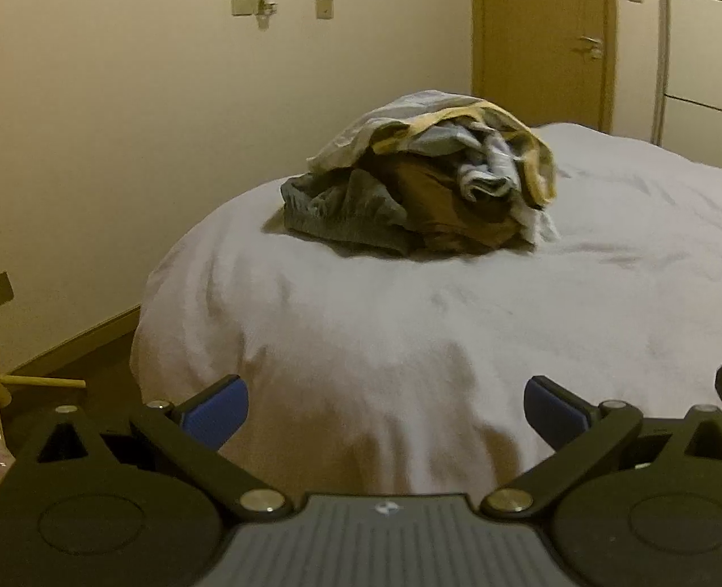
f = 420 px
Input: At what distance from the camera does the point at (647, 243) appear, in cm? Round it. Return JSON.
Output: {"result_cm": 51}
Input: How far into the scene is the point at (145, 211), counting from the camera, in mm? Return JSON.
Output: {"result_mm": 1301}
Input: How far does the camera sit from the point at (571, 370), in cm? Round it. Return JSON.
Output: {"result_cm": 30}
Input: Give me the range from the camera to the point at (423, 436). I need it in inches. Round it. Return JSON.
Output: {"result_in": 11}
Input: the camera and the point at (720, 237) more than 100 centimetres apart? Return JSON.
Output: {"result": false}
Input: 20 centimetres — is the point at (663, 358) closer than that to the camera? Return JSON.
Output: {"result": false}
